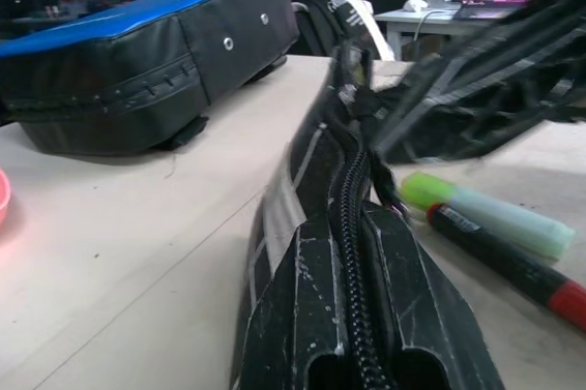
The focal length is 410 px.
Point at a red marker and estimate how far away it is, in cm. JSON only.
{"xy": [533, 278], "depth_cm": 21.1}
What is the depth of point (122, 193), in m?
0.339
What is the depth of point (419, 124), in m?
0.095
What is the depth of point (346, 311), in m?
0.063
